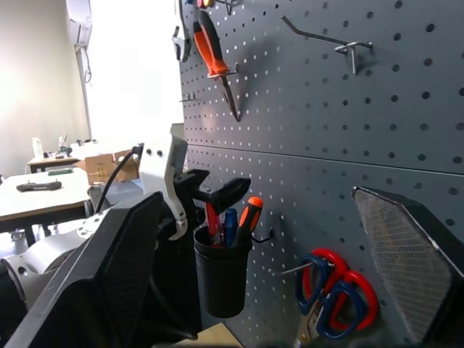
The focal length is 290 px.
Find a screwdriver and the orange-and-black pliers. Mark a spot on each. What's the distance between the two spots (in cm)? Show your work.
Screwdriver: pixel (251, 212), depth ≈ 38.5 cm
Orange-and-black pliers: pixel (206, 40), depth ≈ 41.6 cm
Difference in the image plane ≈ 25.4 cm
Depth difference = 41.6 - 38.5 = 3.1 cm
Total distance = √(difference in the image plane² + depth difference²) = √(25.4² + 3.1²) = 25.6 cm
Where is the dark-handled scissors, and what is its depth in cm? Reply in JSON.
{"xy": [321, 297], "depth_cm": 32.0}
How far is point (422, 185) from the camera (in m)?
0.22
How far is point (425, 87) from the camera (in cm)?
21.2
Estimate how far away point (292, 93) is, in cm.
33.1
